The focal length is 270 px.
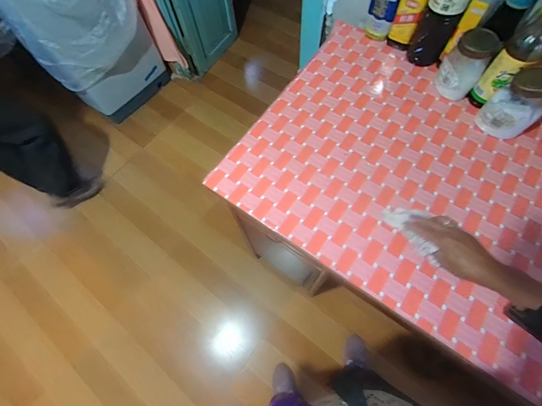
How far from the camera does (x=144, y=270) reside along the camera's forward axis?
1.335m

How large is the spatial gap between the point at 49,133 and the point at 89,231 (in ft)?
1.615

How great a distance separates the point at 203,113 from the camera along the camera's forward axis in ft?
5.527

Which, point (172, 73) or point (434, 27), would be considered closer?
point (434, 27)

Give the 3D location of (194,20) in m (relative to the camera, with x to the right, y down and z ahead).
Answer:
(-0.434, -1.042, 1.571)

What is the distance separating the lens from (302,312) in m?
1.301

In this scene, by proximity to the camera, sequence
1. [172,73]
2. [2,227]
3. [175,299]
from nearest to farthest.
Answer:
[175,299] < [2,227] < [172,73]

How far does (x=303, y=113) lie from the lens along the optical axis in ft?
2.295

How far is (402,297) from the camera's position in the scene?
50.8 cm

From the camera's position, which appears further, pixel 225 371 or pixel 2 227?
pixel 2 227

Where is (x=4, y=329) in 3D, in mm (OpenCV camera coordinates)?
(-1216, 578, 1254)

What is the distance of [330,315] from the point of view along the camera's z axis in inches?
49.18

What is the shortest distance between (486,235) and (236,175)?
0.533 m

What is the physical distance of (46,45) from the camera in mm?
1224

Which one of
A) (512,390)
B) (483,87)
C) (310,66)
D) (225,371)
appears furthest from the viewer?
(225,371)

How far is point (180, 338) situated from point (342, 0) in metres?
1.395

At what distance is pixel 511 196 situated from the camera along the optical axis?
573 millimetres

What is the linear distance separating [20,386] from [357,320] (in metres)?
1.468

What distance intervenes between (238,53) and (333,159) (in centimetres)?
162.5

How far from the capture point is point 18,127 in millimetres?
1120

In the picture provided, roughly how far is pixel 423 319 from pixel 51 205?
5.703 feet

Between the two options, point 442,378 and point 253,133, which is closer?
point 253,133

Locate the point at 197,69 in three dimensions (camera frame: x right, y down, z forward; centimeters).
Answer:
(-46.7, -84.7, 175.0)
